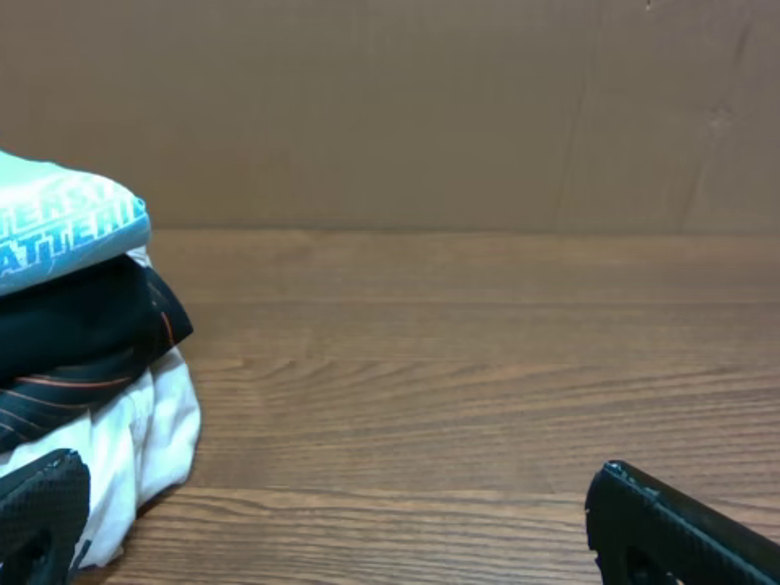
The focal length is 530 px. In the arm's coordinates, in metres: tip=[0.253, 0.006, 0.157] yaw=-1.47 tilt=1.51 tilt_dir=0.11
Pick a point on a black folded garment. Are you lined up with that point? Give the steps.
Black folded garment: pixel (0, 366)
Where the gripper would land if lowered straight down: below the picture
Error right in the picture ≈ -0.156 m
Error up in the picture ≈ 0.125 m
Picture right, in the arm's axes = (cos(yaw), sin(yaw)) = (cos(-1.47), sin(-1.47)) = (0.101, -0.995)
Picture up, in the arm's axes = (-sin(yaw), cos(yaw)) = (0.995, 0.101)
Move = error right × picture right + error up × picture up = -0.156 × (0.101, -0.995) + 0.125 × (0.995, 0.101) = (0.109, 0.168) m
New position = tip + move = (0.253, 0.006) + (0.109, 0.168) = (0.362, 0.174) m
Distance to move = √(0.109² + 0.168²) = 0.200 m
Lined up (within 0.02 m)? 0.200 ≥ 0.02, so no
